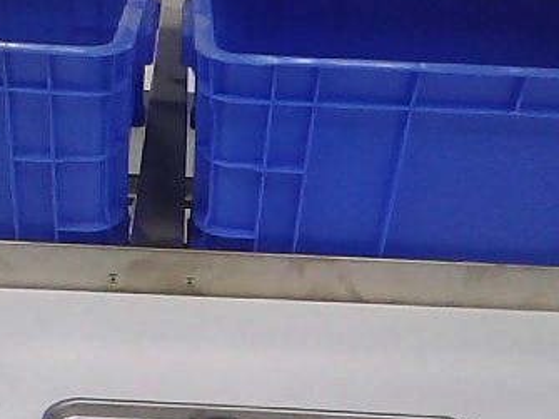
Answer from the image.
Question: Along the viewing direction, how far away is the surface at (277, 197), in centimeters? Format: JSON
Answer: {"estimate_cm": 58.9}

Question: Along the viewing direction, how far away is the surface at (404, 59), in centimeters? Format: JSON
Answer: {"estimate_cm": 86.7}

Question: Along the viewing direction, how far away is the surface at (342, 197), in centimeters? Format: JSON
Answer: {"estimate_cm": 59.3}

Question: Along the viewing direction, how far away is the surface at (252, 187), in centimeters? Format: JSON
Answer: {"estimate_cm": 58.4}

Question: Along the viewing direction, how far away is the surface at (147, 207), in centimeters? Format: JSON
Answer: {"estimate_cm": 64.4}

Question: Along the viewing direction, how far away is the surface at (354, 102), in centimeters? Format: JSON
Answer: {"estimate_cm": 55.5}

